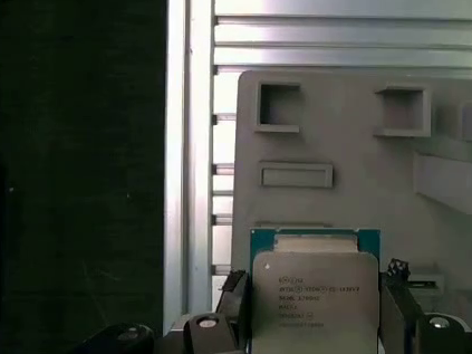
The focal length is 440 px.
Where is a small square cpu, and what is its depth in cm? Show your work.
Position in the image: (316, 277)
Opposite edges: (253, 300), (379, 301)
Apparent size = √((379 − 253)² + (301 − 300)²) = 126 px
True size ≈ 4.3 cm
Distance from the camera = focal length × true size / apparent size = 440 × 4.3 / 126 = 15.0 cm
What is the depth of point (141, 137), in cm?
116.8
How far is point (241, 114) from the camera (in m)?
0.350
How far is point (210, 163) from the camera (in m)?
0.354
